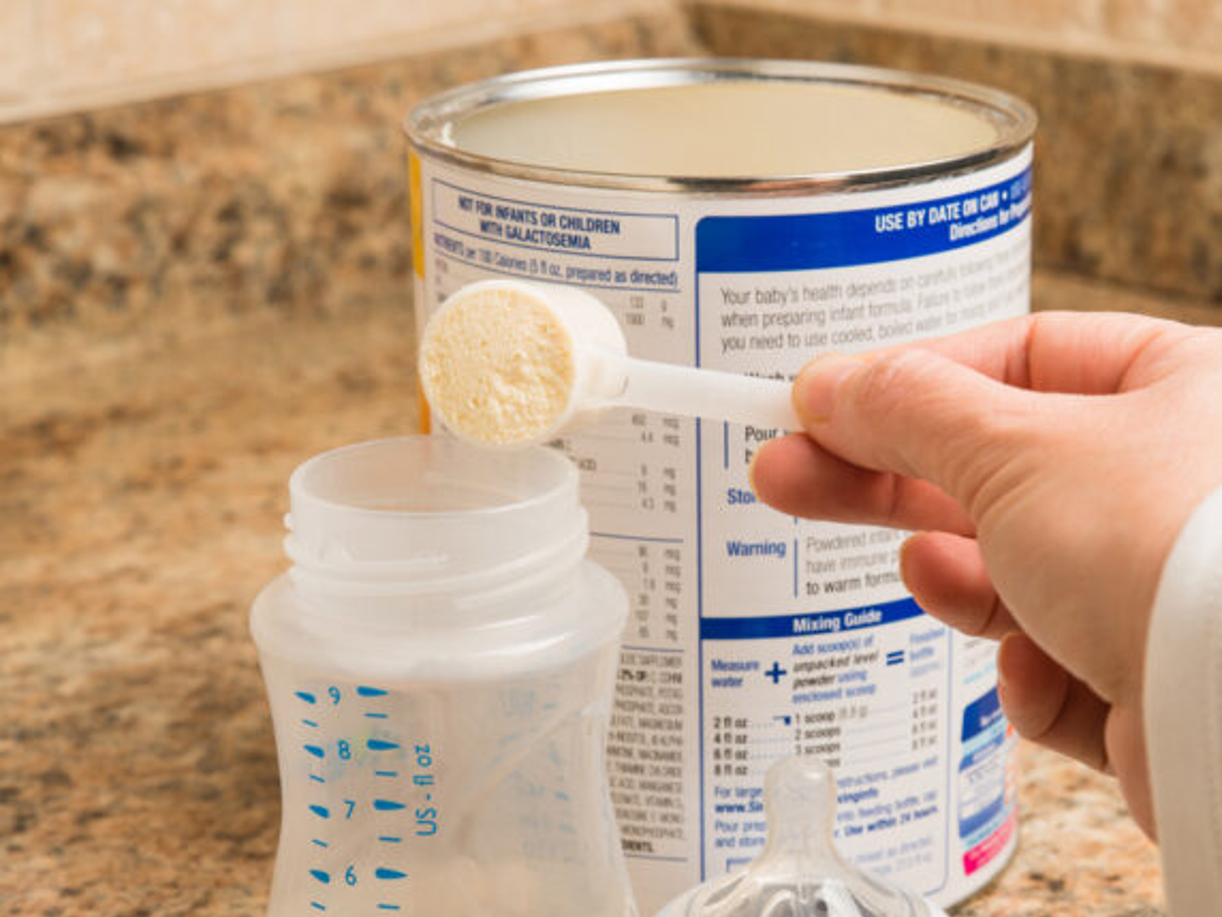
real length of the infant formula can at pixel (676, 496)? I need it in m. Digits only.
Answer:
0.166
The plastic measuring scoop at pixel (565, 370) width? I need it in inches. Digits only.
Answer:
1.1
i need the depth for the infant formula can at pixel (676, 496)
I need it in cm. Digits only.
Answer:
56.7
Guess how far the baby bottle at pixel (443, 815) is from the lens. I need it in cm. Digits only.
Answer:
53.3
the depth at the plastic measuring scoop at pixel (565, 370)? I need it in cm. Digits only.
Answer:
54.2
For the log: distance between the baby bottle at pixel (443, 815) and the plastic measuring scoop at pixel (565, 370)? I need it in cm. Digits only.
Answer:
8.8
